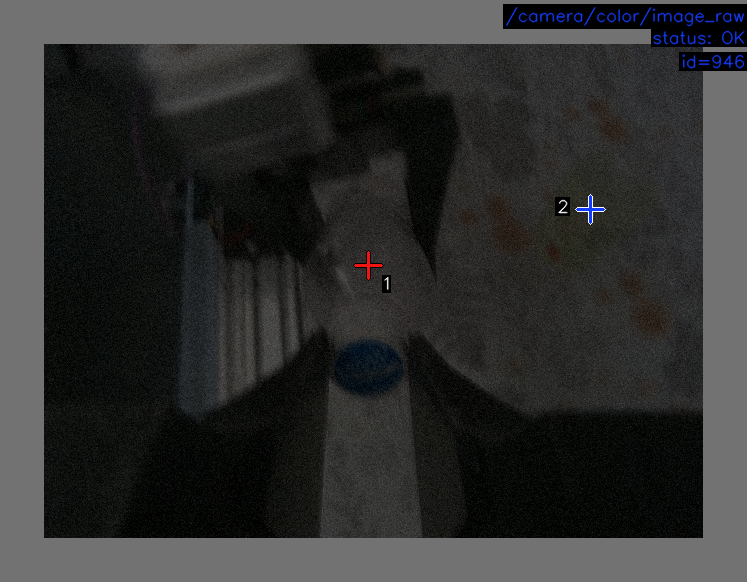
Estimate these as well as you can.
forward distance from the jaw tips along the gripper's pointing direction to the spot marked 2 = 16.0cm
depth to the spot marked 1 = 17.0cm
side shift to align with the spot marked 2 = right by 16.2cm
